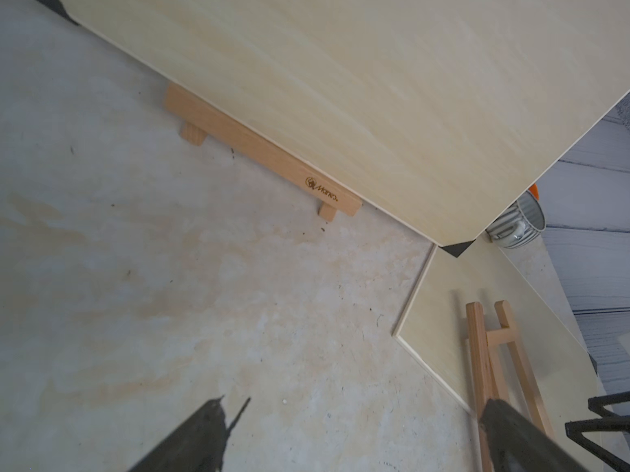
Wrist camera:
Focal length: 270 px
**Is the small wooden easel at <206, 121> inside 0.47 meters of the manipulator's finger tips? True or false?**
true

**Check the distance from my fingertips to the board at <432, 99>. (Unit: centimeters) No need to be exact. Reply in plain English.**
The board at <432, 99> is located 23 centimeters from the end effector's fingertips.

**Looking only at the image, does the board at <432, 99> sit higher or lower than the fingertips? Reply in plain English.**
In the image, the board at <432, 99> appears higher than the fingertips.

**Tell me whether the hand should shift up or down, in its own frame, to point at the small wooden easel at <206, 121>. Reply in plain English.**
In the gripper's own frame, pointing straight at the small wooden easel at <206, 121> requires the gripper to move up.

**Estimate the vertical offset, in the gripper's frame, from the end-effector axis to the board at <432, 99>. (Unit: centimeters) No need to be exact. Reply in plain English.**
The up/down offset of the board at <432, 99> from the tool axis, in the gripper frame, is 9 centimeters up.

